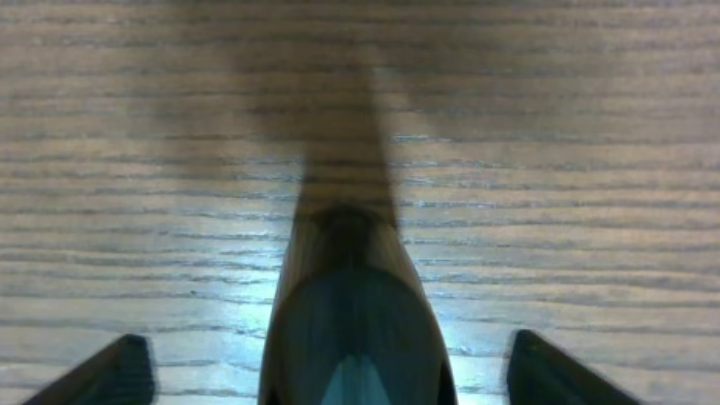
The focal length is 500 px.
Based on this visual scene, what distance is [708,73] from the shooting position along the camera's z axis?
0.474 ft

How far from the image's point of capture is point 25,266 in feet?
0.484

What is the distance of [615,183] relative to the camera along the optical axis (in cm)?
15.1

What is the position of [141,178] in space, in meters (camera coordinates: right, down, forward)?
(-0.064, -0.007, 0.143)

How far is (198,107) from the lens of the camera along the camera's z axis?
0.139m

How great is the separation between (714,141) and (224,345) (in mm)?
156

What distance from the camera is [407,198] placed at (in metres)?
0.148

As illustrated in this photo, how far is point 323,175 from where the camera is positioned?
0.145 m

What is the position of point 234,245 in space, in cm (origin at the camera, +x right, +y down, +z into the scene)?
(-3.8, 1.3, 14.9)

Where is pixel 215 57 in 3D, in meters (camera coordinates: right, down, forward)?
(-0.040, -0.040, 0.136)

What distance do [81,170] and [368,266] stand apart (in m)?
0.099

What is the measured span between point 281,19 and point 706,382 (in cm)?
17.1

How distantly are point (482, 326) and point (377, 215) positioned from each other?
49 mm

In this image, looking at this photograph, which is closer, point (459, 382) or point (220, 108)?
point (220, 108)

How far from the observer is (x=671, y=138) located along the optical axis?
14.9cm

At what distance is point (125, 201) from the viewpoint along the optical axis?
5.68 inches

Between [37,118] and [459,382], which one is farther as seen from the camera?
[459,382]

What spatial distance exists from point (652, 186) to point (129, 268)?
0.157 metres

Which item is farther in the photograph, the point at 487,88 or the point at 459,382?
the point at 459,382

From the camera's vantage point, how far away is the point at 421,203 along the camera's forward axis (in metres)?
0.149

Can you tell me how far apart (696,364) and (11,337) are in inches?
8.52
